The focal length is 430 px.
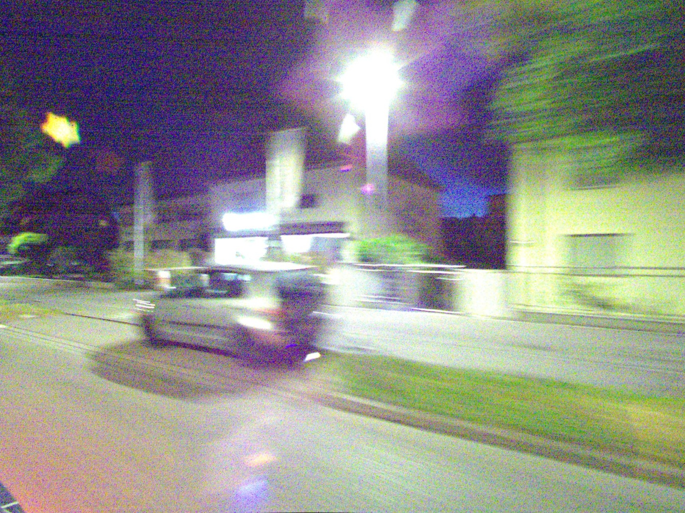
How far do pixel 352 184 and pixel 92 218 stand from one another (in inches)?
1767

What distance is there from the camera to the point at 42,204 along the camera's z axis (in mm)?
50545

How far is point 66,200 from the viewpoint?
162 ft

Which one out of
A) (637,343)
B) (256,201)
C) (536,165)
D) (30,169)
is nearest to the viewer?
(637,343)

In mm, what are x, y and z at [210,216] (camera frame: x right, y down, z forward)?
(-9494, -2842, 30182)

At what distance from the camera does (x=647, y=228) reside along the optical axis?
13.9 m

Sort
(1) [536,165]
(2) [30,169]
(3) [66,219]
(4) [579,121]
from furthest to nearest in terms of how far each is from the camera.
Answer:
(3) [66,219] > (1) [536,165] > (2) [30,169] > (4) [579,121]

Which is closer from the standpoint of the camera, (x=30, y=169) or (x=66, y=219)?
(x=30, y=169)

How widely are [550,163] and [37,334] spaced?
52.3 feet

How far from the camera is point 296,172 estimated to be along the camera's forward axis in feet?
48.3

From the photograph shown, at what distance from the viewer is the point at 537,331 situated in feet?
27.7

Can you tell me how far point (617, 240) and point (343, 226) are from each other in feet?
33.5

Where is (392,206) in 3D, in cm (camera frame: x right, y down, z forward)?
(259, -255, 2253)

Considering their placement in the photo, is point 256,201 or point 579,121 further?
point 256,201

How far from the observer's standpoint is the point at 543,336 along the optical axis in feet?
26.3

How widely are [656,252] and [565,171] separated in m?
3.61

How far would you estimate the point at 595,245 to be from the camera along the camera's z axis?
48.5 ft

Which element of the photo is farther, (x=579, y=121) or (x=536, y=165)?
(x=536, y=165)

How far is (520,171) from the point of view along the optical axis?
624 inches

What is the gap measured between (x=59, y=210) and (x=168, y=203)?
25.5 meters

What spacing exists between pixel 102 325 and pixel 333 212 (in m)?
11.9

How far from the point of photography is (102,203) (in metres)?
52.9

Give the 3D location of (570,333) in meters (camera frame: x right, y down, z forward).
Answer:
(4.20, 1.39, 8.22)
